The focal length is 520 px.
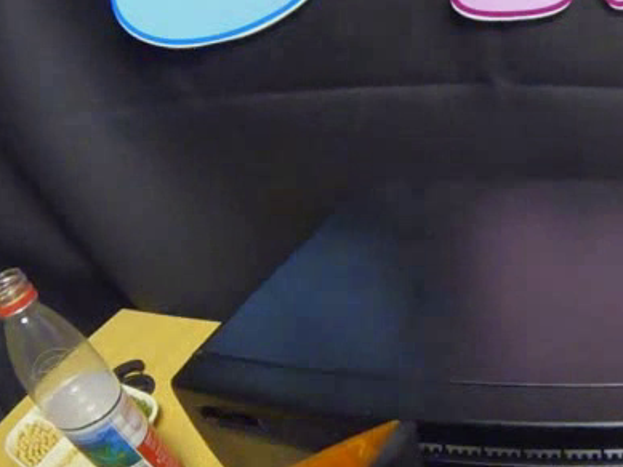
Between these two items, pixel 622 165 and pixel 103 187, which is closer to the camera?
pixel 622 165

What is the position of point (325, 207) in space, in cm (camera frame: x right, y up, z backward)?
(1.5, 3.1, -54.0)

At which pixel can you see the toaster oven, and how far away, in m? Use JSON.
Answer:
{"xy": [590, 330], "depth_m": 0.158}

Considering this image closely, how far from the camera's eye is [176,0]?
1.661 ft

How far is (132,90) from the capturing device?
0.57 meters

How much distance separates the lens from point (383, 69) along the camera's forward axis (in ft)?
1.52

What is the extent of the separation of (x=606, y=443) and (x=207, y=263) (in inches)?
21.55

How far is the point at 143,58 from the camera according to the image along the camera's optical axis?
0.55m

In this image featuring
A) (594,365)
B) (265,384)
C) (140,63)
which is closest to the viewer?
(594,365)

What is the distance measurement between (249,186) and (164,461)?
1.098 ft

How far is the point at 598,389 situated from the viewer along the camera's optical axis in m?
0.13

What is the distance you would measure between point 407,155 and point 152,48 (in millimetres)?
330

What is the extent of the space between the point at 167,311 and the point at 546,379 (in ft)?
2.01

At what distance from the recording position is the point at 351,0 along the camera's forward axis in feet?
1.47

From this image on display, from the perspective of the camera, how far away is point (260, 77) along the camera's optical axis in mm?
507

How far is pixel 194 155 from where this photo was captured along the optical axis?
0.57 meters

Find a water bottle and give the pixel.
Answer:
(85,410)

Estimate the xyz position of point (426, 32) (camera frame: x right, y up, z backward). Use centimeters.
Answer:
(9.4, 21.3, -43.8)

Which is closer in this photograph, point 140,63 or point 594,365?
point 594,365
